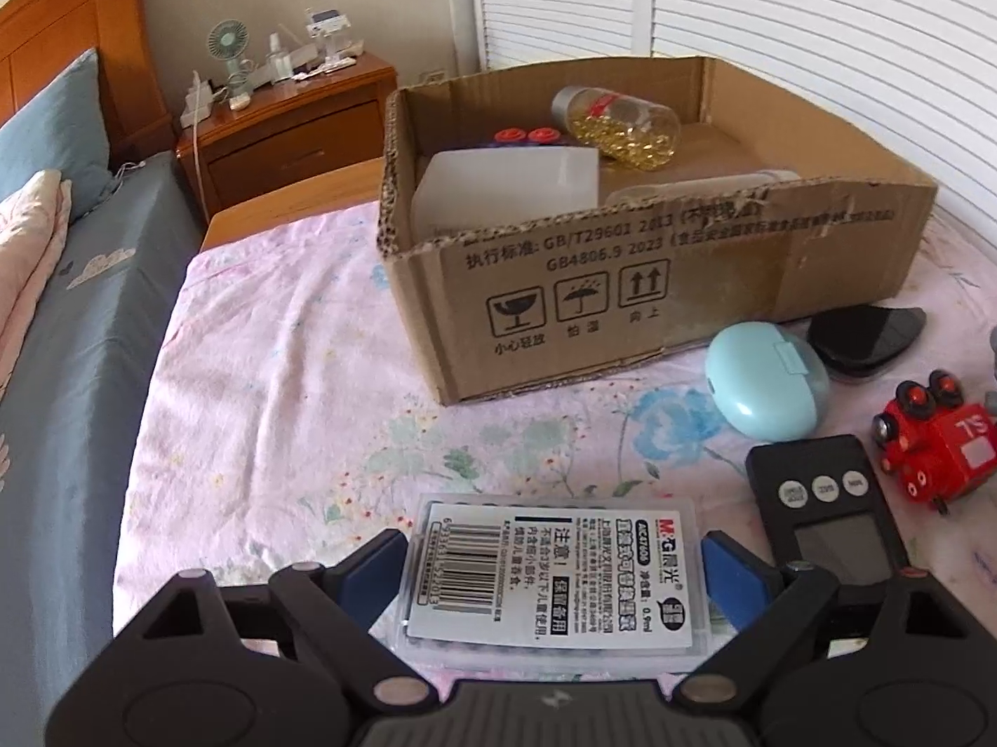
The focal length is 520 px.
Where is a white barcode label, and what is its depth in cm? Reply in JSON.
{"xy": [539, 577], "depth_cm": 13.3}
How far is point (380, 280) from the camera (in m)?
0.268
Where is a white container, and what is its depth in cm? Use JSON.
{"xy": [473, 187], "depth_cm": 21.2}
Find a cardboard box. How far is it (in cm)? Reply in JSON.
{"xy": [590, 292], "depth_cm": 18.2}
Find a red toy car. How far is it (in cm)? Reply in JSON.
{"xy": [941, 447], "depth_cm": 15.6}
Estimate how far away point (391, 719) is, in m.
0.053
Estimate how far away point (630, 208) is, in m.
0.159
